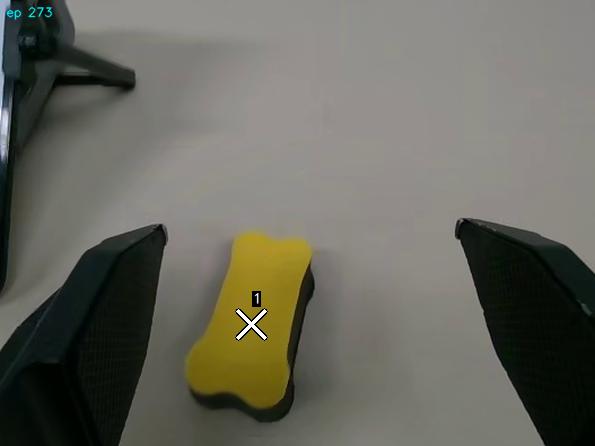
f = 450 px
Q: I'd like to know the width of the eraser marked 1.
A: 3.1 centimetres
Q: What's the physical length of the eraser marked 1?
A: 6.2 centimetres
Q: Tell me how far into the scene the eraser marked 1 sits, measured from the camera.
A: 15.2 centimetres
